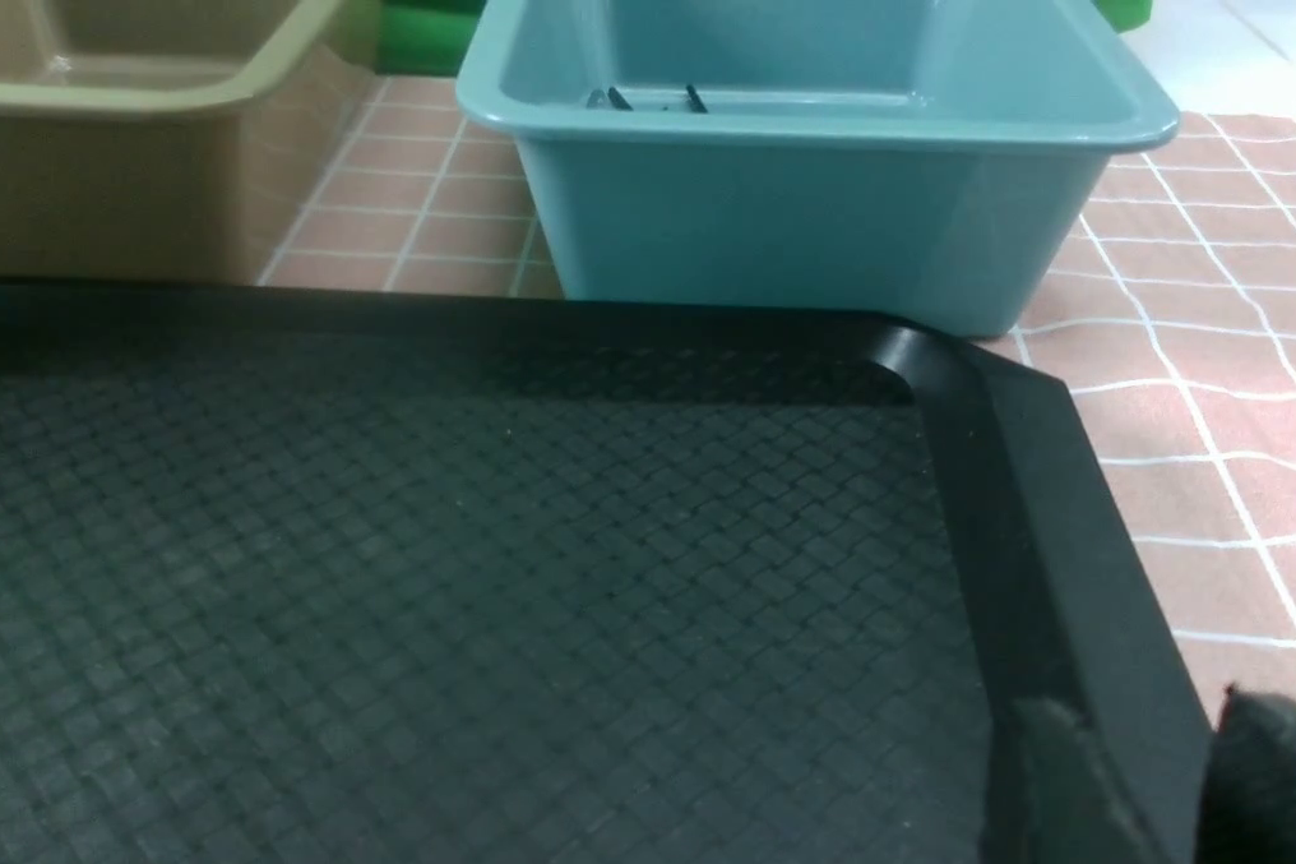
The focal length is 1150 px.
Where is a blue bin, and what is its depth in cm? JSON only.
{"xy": [874, 180], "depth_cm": 36.8}
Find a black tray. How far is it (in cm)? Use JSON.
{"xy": [466, 608], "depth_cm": 30.6}
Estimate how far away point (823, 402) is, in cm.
38.3
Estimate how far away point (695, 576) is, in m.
0.318
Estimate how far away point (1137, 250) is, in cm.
49.0
